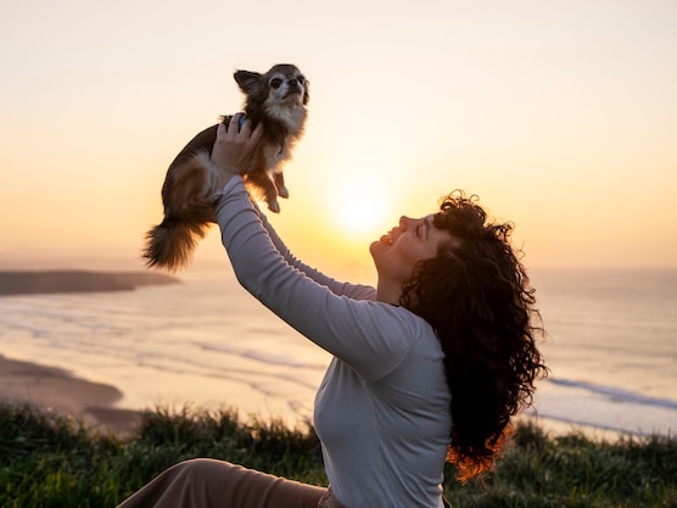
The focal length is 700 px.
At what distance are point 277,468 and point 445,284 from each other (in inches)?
172

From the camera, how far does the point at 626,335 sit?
2524cm

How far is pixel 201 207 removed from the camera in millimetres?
2605

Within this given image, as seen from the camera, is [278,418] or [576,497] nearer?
[576,497]

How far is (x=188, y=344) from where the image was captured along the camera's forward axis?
18.4m

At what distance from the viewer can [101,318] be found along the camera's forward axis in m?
23.8

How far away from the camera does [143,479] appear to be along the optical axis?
5.02m

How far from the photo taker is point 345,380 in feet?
7.05

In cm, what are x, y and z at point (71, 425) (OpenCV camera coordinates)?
(-233, 150, 613)

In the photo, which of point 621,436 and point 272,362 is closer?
point 621,436

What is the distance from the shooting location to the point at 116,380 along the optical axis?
41.8ft

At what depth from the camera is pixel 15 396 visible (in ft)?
35.8

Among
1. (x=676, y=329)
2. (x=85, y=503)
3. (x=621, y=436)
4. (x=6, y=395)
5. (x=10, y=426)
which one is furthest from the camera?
(x=676, y=329)

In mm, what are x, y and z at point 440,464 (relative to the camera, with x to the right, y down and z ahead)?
(323, 669, 2220)

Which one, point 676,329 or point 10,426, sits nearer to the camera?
point 10,426

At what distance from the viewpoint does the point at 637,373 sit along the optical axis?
687 inches

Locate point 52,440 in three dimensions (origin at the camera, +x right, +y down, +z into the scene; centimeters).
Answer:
(-242, 158, 594)

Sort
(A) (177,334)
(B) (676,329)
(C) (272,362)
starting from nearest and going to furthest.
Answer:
1. (C) (272,362)
2. (A) (177,334)
3. (B) (676,329)

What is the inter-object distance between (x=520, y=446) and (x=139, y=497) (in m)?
4.87

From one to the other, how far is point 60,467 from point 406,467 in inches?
152

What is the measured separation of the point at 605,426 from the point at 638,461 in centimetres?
589

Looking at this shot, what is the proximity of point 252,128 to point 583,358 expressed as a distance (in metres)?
18.9

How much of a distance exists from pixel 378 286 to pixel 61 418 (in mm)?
4778
